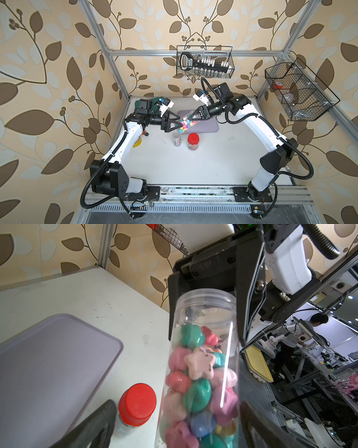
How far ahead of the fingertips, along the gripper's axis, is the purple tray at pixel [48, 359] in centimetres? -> ~19.0 centimetres
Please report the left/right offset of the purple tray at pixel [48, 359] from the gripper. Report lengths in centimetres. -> left by 32.3 centimetres
